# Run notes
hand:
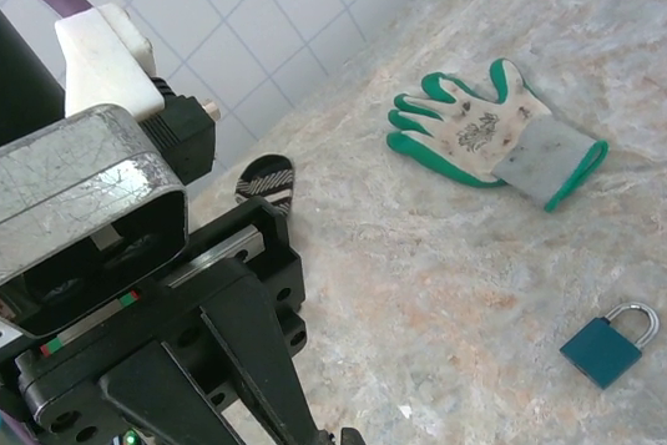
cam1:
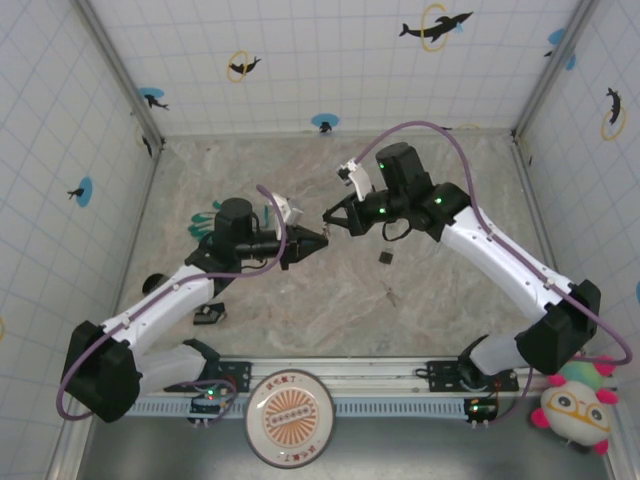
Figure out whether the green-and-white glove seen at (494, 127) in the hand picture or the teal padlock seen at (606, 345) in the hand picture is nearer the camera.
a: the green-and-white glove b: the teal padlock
b
